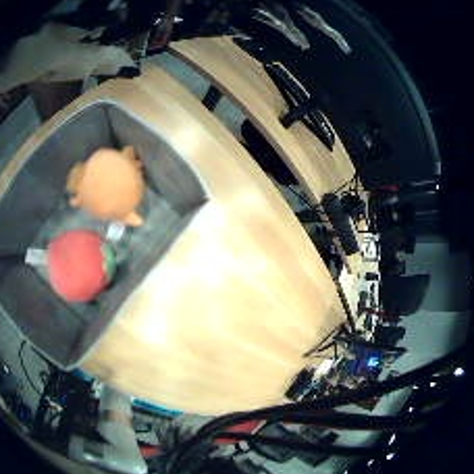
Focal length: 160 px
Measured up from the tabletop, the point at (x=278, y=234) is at 0 cm.
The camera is 35 cm above the tabletop.
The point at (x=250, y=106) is 6 cm above the tabletop.
